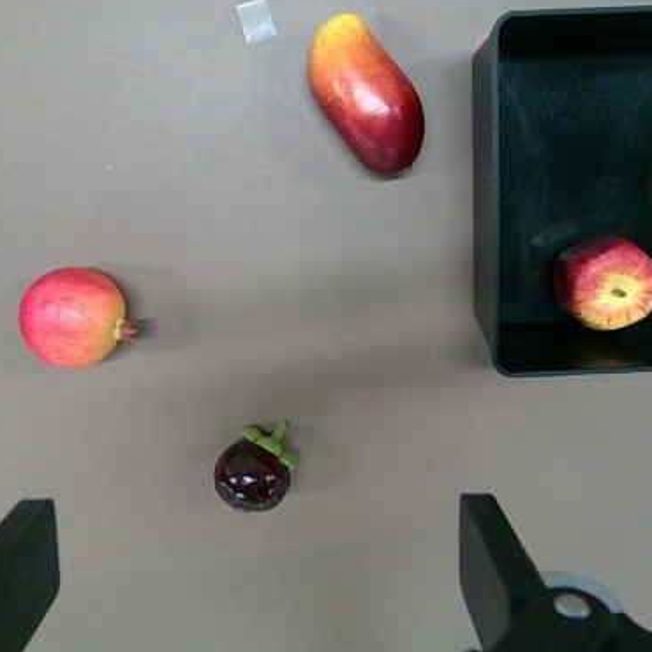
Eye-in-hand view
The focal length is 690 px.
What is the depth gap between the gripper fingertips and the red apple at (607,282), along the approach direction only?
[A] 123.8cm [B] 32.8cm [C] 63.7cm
[B]
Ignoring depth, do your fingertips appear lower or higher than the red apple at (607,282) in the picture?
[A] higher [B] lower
[B]
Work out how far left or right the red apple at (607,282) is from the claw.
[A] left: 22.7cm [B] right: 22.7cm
[B]
